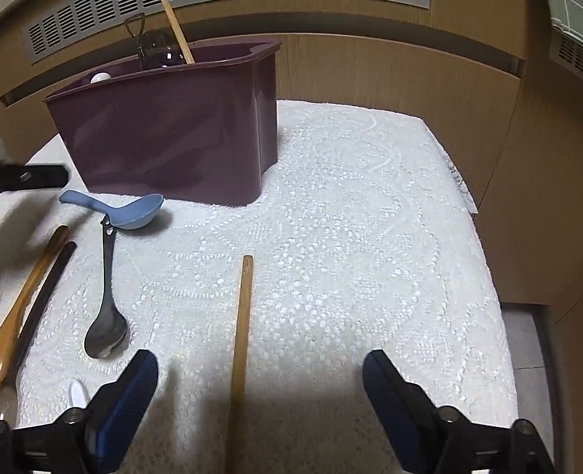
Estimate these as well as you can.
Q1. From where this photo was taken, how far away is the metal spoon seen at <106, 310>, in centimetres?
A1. Roughly 14.9 cm.

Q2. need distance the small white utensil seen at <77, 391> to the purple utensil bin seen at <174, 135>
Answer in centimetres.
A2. I'd say 16.6 cm.

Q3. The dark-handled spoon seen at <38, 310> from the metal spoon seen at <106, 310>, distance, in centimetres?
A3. Somewhere around 6.2 cm.

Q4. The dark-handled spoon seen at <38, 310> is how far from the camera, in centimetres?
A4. Roughly 14.5 cm from the viewpoint.

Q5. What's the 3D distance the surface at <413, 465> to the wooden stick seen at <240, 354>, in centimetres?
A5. Looks like 9.8 cm.

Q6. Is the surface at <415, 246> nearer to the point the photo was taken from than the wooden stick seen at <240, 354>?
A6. no

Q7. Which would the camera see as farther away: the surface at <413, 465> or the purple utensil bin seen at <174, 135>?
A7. The purple utensil bin seen at <174, 135> is more distant.

